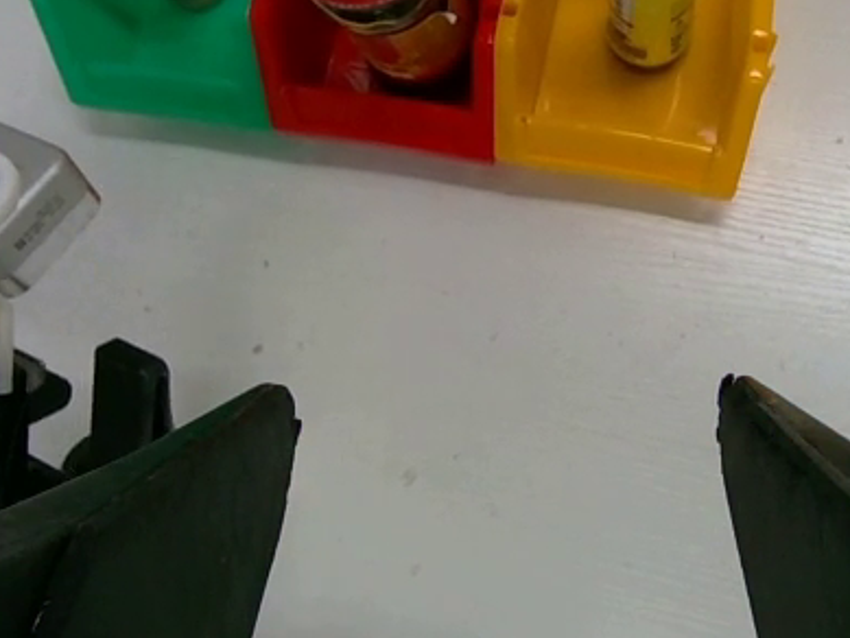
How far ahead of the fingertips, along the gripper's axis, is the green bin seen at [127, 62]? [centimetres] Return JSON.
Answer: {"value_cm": 33.5}
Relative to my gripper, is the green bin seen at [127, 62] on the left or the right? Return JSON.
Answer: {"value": "left"}
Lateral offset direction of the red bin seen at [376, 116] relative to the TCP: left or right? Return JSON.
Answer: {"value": "left"}
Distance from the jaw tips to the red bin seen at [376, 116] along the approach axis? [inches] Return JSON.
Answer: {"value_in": 10.2}
